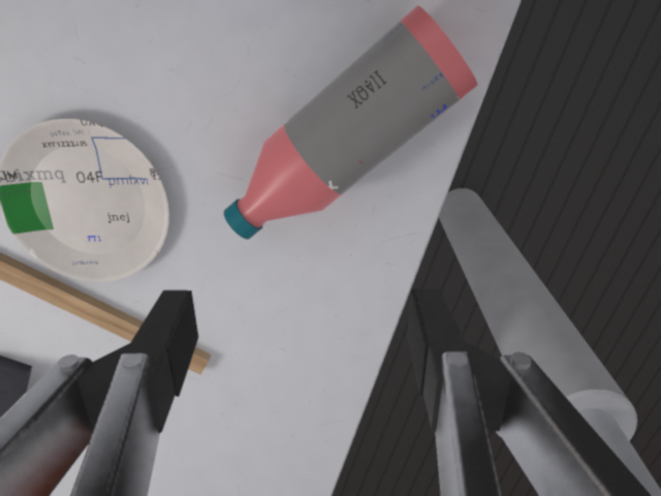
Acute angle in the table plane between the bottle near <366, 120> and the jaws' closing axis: 41 degrees
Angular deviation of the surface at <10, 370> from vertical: 0 degrees
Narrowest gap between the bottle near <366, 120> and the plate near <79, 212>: 5 cm
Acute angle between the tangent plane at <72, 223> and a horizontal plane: 0 degrees
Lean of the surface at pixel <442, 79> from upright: 74 degrees
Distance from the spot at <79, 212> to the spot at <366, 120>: 26 cm
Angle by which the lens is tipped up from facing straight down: 24 degrees
